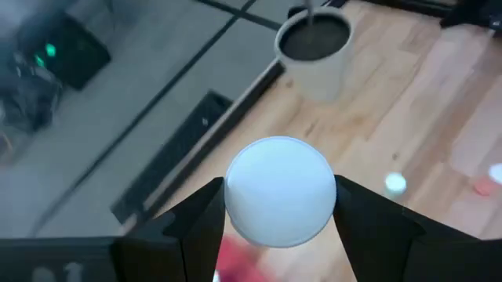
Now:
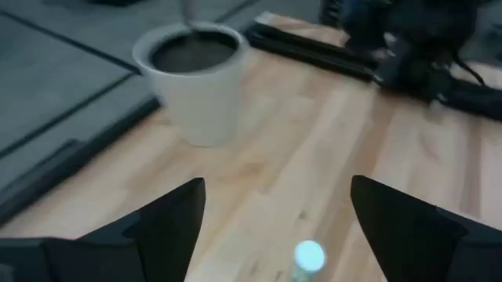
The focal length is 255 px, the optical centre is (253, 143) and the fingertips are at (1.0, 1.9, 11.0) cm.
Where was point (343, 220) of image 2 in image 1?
[429, 159]
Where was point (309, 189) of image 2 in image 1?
[403, 137]
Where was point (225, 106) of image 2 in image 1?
[337, 76]
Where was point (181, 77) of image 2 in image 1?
[306, 64]
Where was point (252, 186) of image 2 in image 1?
[356, 134]
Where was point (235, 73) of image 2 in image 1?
[346, 52]
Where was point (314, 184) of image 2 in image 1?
[408, 132]
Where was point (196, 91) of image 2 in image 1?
[316, 71]
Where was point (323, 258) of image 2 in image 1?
[405, 184]
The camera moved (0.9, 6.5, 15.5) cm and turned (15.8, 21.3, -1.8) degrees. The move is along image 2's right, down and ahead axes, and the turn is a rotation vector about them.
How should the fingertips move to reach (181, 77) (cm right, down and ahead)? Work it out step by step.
Match in image 1: (306, 64)
Lens distortion: small
Without the rotation = (306, 64) rotated by (-15.8, -21.3, 1.8) degrees = (211, 138)
Parallax in y = 138 - 77 = 61 px
Pixels from centre = 138 - 143 = -5 px
Depth = (focal length * move down - pixels from centre * move ahead) / parallax = (255 * 6.5 - (-5) * 15.5) / 61 = (1657.5 - (-77.5)) / 61 = 1735 / 61 = 28.4 cm
Right of the camera = (x - centre x) * depth / focal length = (181 - 253) * 28.4 / 255 = -8.0 cm
Down from the camera = (y - centre y) * depth / focal length = (77 - 143) * 28.4 / 255 = -7.4 cm
From the fingertips = (right, down, depth) - fingertips = (-8.0, -7.4, 28.4) - (1.0, 1.9, 11.0) = (-9.0, -9.3, 17.4) cm
Between the fingers? no
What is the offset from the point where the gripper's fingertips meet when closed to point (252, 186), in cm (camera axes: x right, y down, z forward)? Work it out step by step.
Match in image 1: (356, 134)
Lens distortion: small
Without the rotation = (356, 134) rotated by (-15.8, -21.3, 1.8) degrees = (256, 206)
Parallax in y = 206 - 186 = 20 px
Pixels from centre = 206 - 143 = 63 px
Depth = (focal length * move down - pixels from centre * move ahead) / parallax = (255 * 6.5 - 63 * 15.5) / 20 = (1657.5 - 976.5) / 20 = 681 / 20 = 34.0 cm
Right of the camera = (x - centre x) * depth / focal length = (252 - 253) * 34.0 / 255 = -0.1 cm
Down from the camera = (y - centre y) * depth / focal length = (186 - 143) * 34.0 / 255 = 5.7 cm
From the fingertips = (right, down, depth) - fingertips = (-0.1, 5.7, 34.0) - (1.0, 1.9, 11.0) = (-1.1, 3.8, 23.0) cm
Between the fingers? no
